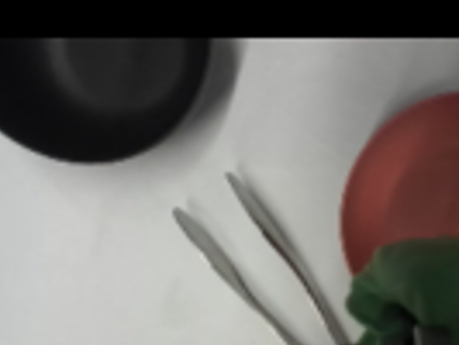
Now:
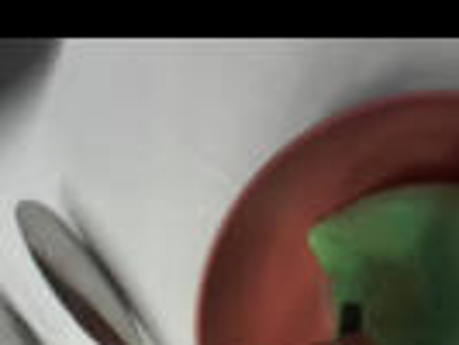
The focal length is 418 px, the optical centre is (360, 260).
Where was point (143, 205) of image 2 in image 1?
[288, 173]
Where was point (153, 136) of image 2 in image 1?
[293, 132]
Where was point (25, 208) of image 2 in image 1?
[230, 178]
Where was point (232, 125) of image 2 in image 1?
[339, 122]
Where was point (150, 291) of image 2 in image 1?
[293, 224]
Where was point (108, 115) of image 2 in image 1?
[268, 121]
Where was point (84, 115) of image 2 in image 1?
[254, 123]
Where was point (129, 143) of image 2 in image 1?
[280, 137]
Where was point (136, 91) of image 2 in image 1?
[283, 106]
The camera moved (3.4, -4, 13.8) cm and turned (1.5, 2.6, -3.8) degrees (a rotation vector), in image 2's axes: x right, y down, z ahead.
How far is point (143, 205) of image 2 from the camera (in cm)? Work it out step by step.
In image 1: (288, 173)
Lens distortion: small
With the camera's turn undone = (288, 173) rotated by (-1.5, -2.6, 3.8) degrees = (274, 178)
Disparity in x = 274 - 143 = 131 px
Pixels from centre = 274 - 360 = -86 px
Depth = (focal length * move right - pixels from centre * move ahead) / disparity = (418 * 3.4 - (-86) * 13.8) / 131 = (1421.2 - (-1186.8)) / 131 = 2608 / 131 = 19.9 cm
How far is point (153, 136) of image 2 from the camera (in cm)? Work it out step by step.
In image 1: (293, 132)
Lens distortion: small
With the camera's turn undone = (293, 132) rotated by (-1.5, -2.6, 3.8) degrees = (282, 138)
Disparity in x = 282 - 153 = 129 px
Pixels from centre = 282 - 360 = -78 px
Depth = (focal length * move right - pixels from centre * move ahead) / disparity = (418 * 3.4 - (-78) * 13.8) / 129 = (1421.2 - (-1076.4)) / 129 = 2497.6 / 129 = 19.4 cm
